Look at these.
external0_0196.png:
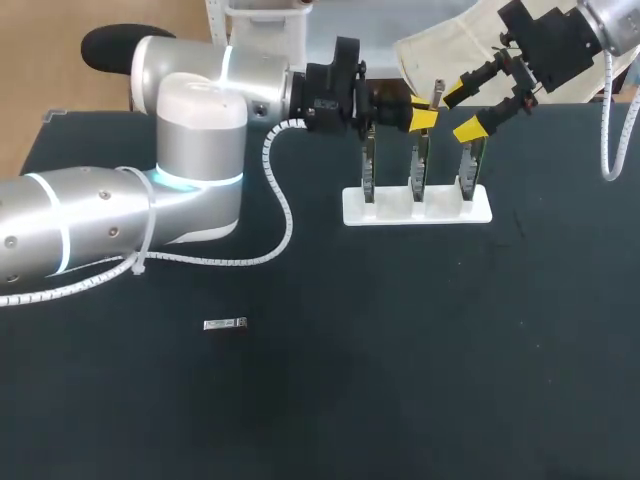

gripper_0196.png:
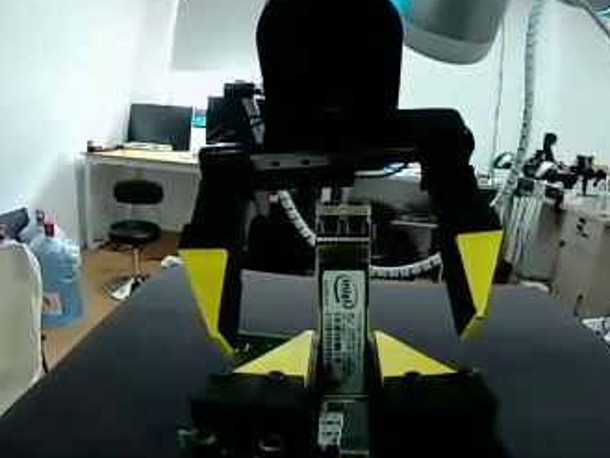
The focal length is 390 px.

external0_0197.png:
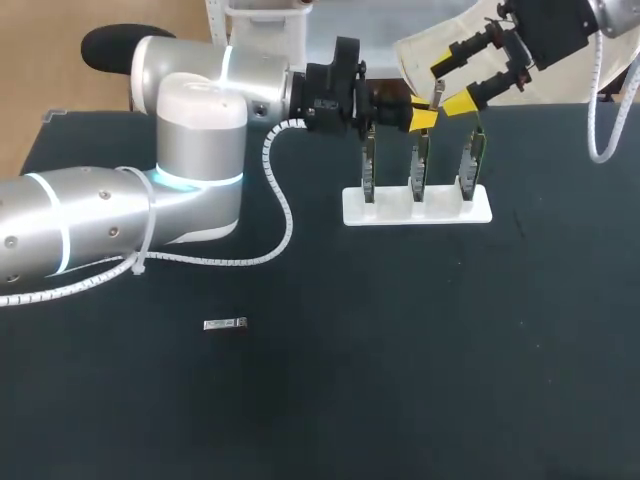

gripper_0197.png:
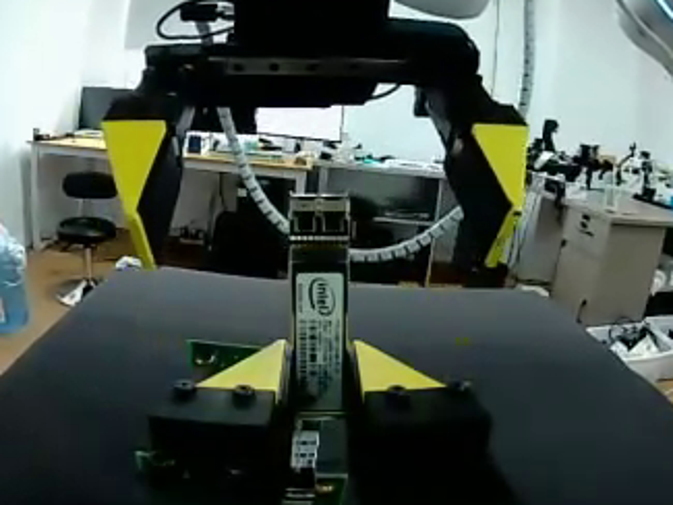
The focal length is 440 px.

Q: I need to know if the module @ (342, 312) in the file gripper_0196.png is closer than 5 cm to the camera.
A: no
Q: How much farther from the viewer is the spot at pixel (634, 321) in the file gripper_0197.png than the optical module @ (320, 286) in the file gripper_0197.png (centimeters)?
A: 167.0 cm
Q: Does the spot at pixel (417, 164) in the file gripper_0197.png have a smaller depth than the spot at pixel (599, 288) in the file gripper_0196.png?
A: no
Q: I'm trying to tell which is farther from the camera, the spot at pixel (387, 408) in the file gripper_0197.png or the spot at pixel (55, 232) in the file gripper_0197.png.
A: the spot at pixel (55, 232) in the file gripper_0197.png
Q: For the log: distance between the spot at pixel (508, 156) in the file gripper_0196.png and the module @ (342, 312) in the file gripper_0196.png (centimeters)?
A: 253.2 cm
